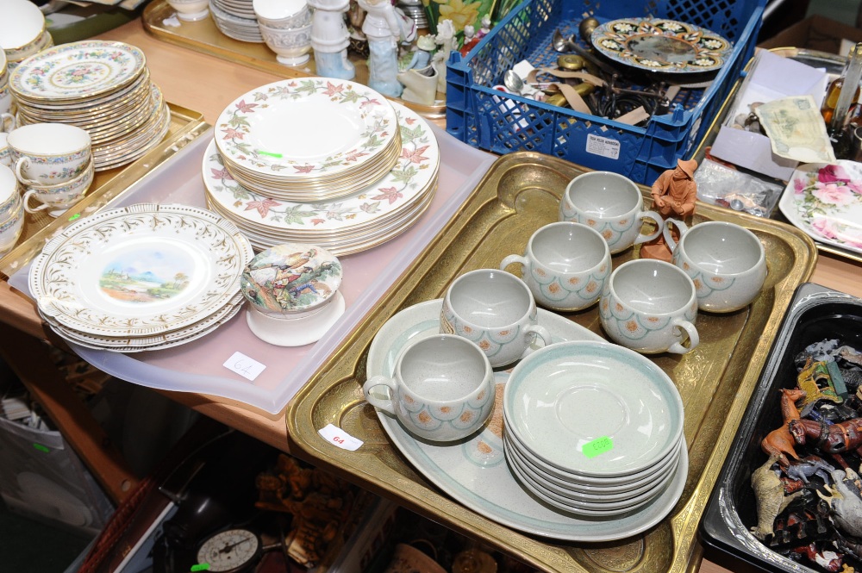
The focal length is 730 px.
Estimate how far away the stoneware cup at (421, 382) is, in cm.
87.1
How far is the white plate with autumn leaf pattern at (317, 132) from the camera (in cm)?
124.6
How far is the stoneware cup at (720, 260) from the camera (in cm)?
103.1
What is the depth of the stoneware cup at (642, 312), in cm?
95.0
